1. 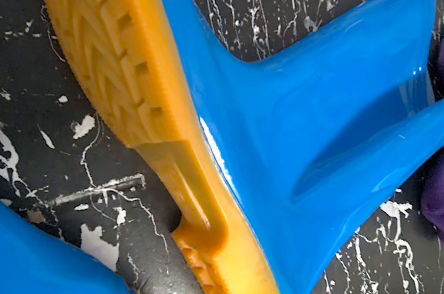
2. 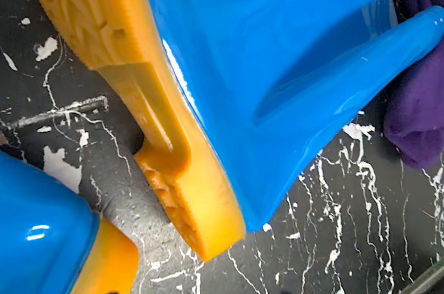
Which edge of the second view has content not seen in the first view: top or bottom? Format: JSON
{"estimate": "bottom"}
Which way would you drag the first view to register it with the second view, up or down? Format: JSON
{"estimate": "up"}
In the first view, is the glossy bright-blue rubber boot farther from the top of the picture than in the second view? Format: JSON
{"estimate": "yes"}
